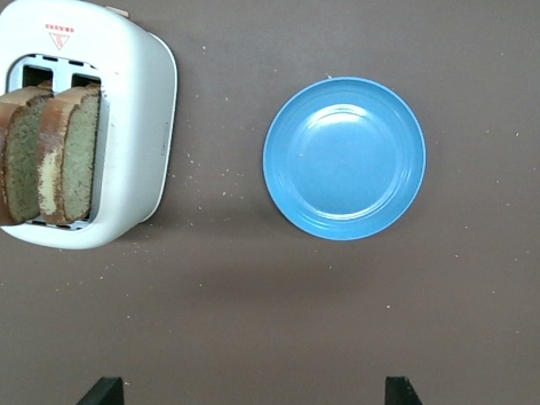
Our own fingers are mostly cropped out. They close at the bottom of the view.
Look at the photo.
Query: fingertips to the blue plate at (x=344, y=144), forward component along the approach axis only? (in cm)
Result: 40.2 cm
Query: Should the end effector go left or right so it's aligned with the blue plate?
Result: Right
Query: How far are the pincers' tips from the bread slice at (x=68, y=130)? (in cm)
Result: 25.2 cm
